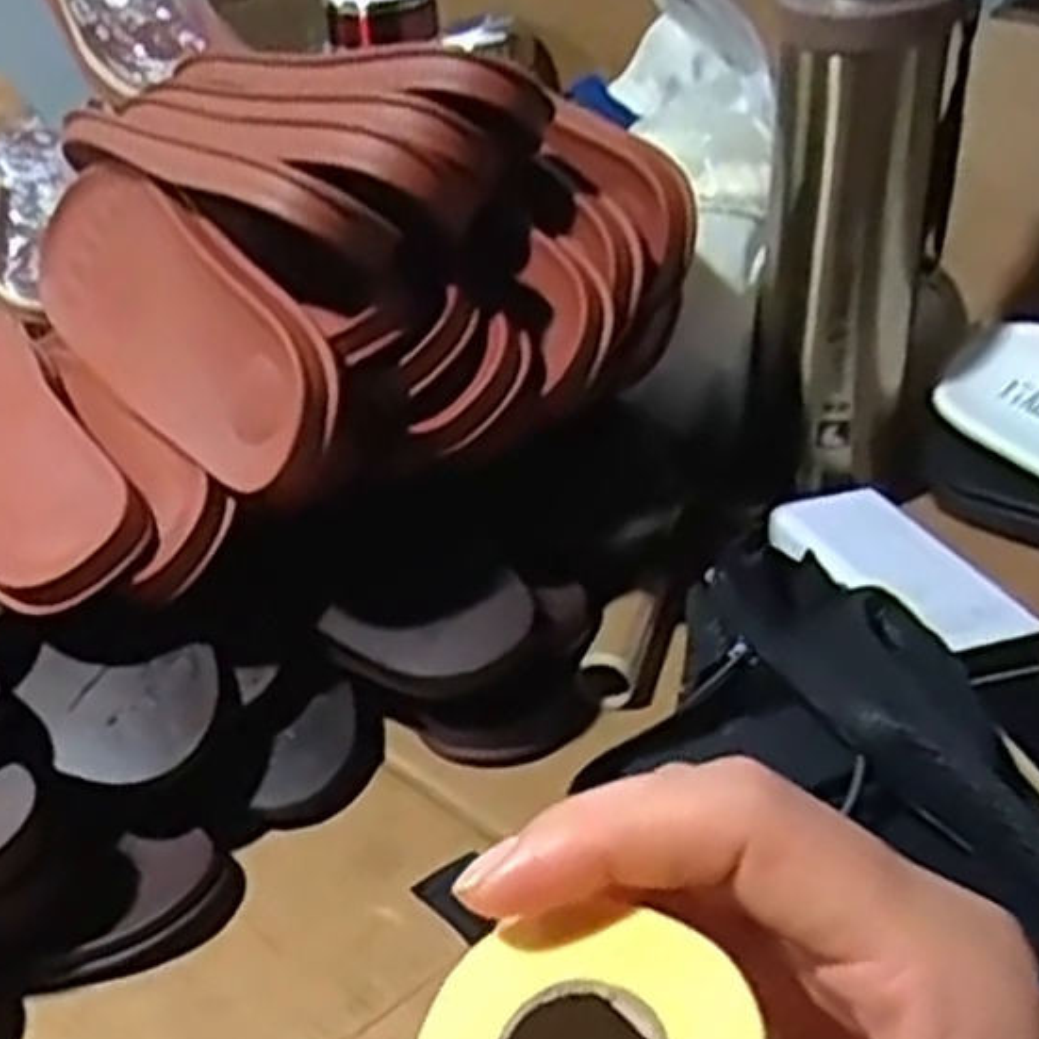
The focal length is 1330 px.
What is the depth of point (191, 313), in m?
0.566
